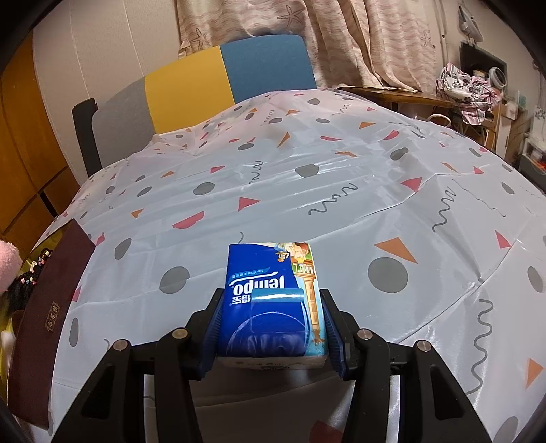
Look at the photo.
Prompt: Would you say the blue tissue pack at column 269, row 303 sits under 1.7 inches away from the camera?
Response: no

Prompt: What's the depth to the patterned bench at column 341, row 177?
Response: 8.9 inches

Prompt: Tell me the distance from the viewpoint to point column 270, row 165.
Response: 10.9 inches

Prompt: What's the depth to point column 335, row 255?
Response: 5.9 inches

